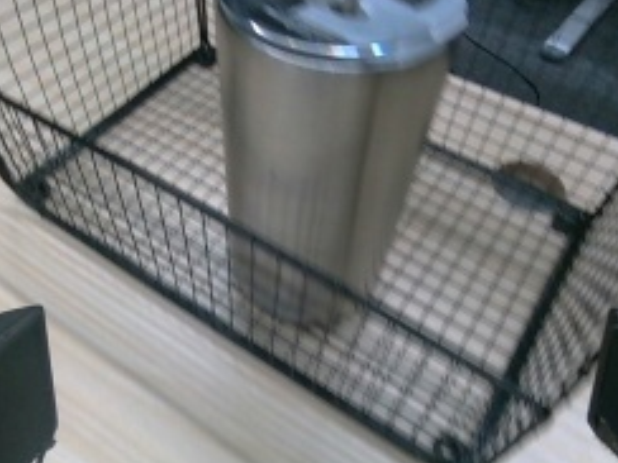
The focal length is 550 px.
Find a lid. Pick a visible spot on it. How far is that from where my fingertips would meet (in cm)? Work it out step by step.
Where the fingertips would meet: pixel (313, 317), depth: about 11.2 cm
Lid: pixel (381, 26), depth: about 19.2 cm
Ahead = object depth - fingertip depth = 19.2 - 11.2 = 8.0 cm
Right of the fingertips: about 3.0 cm
Down from the fingertips: about -9.7 cm
Distance = sqrt(ahead^2 + right^2 + down^2) = sqrt(8.0^2 + 3.0^2 + (-9.7)^2) = 12.9 cm
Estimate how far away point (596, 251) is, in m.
0.281
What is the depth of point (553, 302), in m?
0.311
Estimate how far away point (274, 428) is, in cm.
28.1
